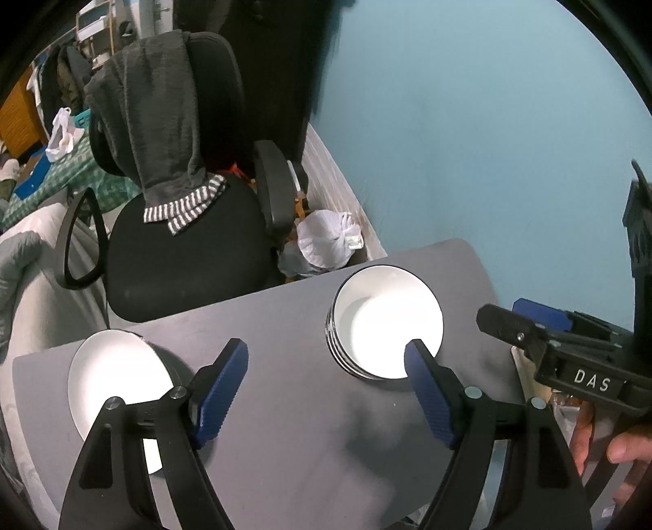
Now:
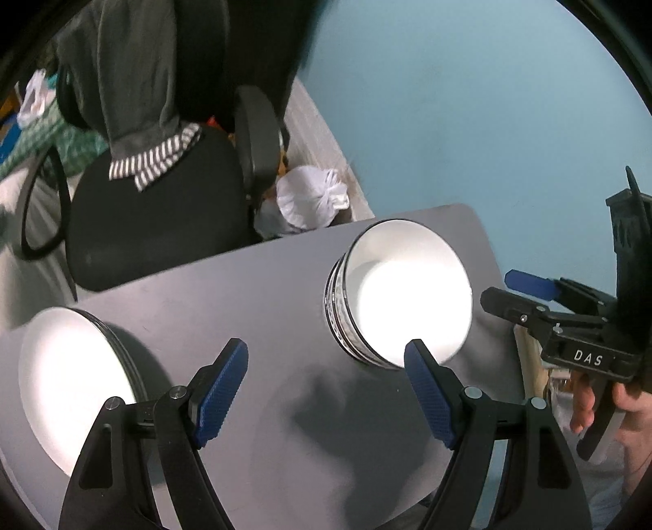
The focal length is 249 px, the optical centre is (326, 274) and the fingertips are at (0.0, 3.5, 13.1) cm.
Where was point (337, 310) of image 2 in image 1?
[334, 338]
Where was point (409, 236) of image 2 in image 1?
[391, 277]
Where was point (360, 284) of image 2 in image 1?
[354, 316]
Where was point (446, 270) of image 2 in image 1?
[423, 304]
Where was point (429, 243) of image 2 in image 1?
[409, 281]
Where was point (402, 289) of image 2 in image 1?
[390, 321]
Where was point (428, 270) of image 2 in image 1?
[409, 304]
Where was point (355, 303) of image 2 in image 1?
[349, 331]
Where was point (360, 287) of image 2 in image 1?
[354, 318]
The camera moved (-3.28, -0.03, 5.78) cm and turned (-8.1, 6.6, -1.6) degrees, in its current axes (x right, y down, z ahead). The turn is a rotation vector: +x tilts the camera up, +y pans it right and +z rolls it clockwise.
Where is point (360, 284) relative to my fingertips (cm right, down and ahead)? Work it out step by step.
Same point in image 1: (354, 316)
Lens distortion: small
Without the rotation = (354, 316) rotated by (8.1, -6.6, 1.6) degrees = (324, 281)
Disparity in x = 324 - 360 = -36 px
Pixels from centre = 324 - 326 = -2 px
Depth = (focal length * move right - pixels from centre * move ahead) / disparity = (249 * (-3.28) - (-2) * 5.78) / (-36) = (-816.72 - (-11.56)) / (-36) = -805.16 / (-36) = 22.4 cm
Right of the camera = (x - centre x) * depth / focal length = (360 - 326) * 22.4 / 249 = 3.1 cm
Down from the camera = (y - centre y) * depth / focal length = (284 - 274) * 22.4 / 249 = 0.9 cm
From the fingertips = (right, down, depth) - fingertips = (3.1, 0.9, 22.4) - (0.0, 3.5, 13.1) = (3.1, -2.6, 9.3) cm
Between the fingers? no
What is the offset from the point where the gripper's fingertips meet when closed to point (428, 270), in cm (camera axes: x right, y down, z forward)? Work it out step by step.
Same point in image 1: (409, 304)
Lens distortion: small
Without the rotation = (409, 304) rotated by (8.1, -6.6, 1.6) degrees = (377, 270)
Disparity in x = 377 - 428 = -51 px
Pixels from centre = 377 - 326 = 51 px
Depth = (focal length * move right - pixels from centre * move ahead) / disparity = (249 * (-3.28) - 51 * 5.78) / (-51) = (-816.72 - 294.78) / (-51) = -1111.5 / (-51) = 21.8 cm
Right of the camera ~ 9.5 cm
Down from the camera ~ -0.4 cm
From the fingertips = (right, down, depth) - fingertips = (9.5, -0.4, 21.8) - (0.0, 3.5, 13.1) = (9.5, -3.9, 8.7) cm
Between the fingers? no
